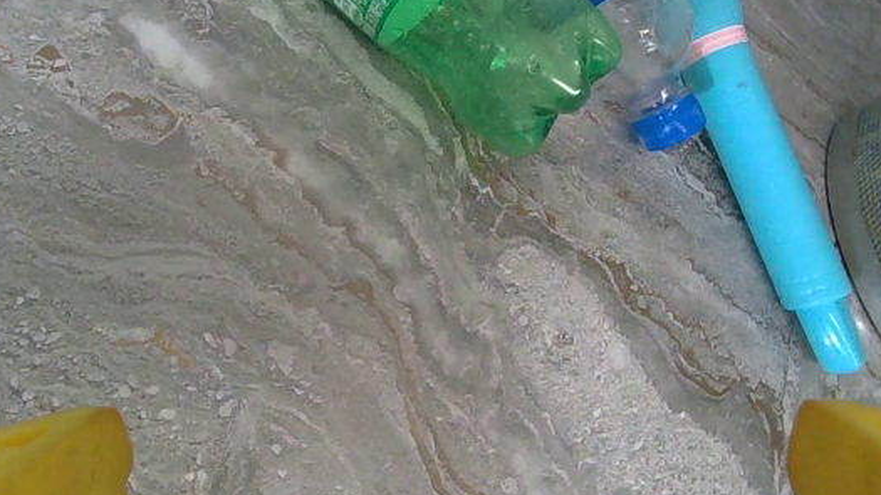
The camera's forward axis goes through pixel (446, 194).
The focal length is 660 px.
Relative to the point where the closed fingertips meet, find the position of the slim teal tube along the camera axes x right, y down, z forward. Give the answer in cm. (14.6, -6.8, 22.7)
